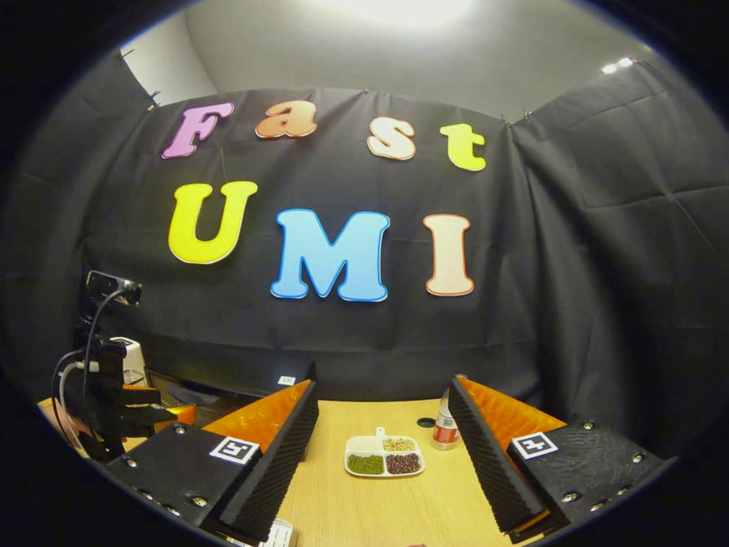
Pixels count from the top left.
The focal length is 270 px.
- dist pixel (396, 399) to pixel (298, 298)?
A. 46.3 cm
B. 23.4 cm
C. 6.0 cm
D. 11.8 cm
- A. 46.3 cm
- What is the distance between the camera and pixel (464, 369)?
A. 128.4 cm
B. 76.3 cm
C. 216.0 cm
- B. 76.3 cm
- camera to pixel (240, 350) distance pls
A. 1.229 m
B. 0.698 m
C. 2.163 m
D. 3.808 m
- B. 0.698 m
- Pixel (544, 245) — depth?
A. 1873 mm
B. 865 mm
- B. 865 mm
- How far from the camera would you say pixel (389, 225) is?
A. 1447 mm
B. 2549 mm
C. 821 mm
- C. 821 mm
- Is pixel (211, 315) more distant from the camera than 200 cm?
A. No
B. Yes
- A. No
